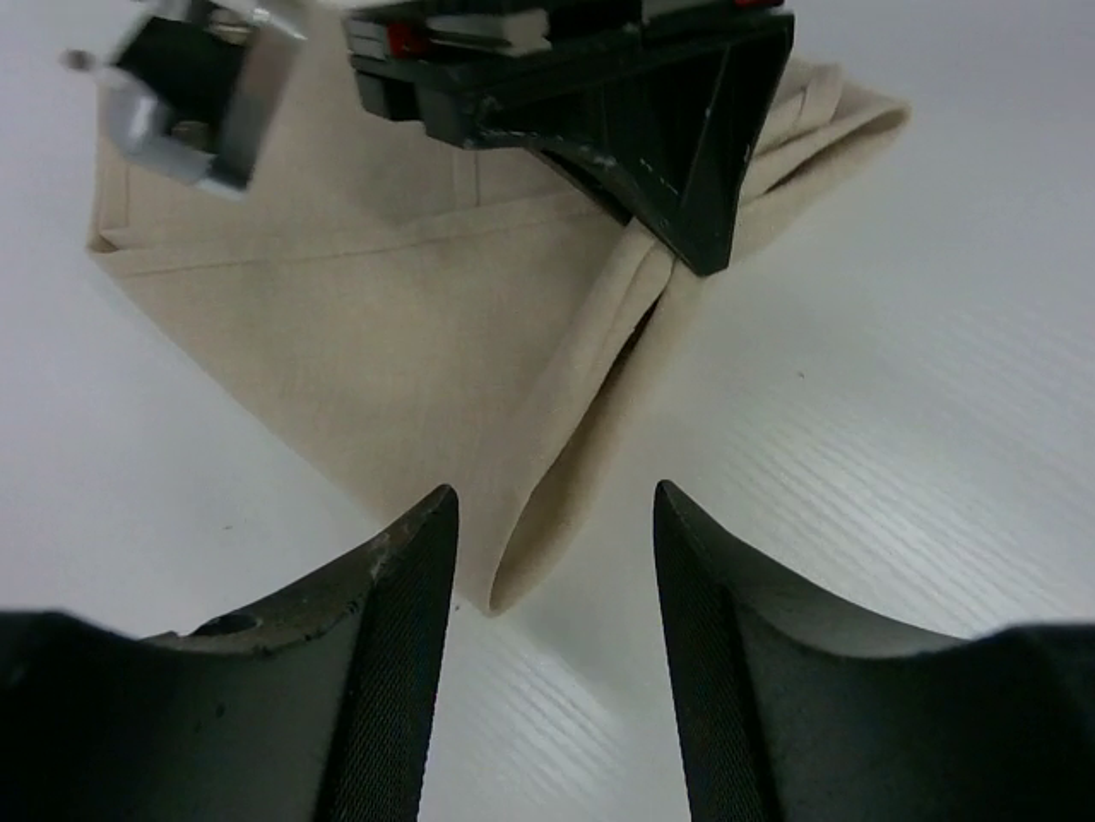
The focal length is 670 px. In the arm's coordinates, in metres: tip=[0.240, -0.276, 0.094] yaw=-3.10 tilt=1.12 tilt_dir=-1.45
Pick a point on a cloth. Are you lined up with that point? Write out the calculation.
Cloth: at (423, 309)
Going straight down, the gripper lands at: (597, 525)
Gap right in the image ≈ -0.063 m
Gap up in the image ≈ 0.082 m
Image right, in the arm's axes = (cos(yaw), sin(yaw)) = (cos(-3.10), sin(-3.10)) = (-0.999, -0.042)
Image up, in the arm's axes = (-sin(yaw), cos(yaw)) = (0.042, -0.999)
Move = gap right * image right + gap up * image up = -0.063 * (-0.999, -0.042) + 0.082 * (0.042, -0.999) = (0.066, -0.079) m
Target = tip + move = (0.240, -0.276) + (0.066, -0.079) = (0.306, -0.355) m
Distance to move = sqrt(0.066^2 + (-0.079)^2) = 0.103 m
Lined up (within 0.02 m)? 0.103 >= 0.02, so no
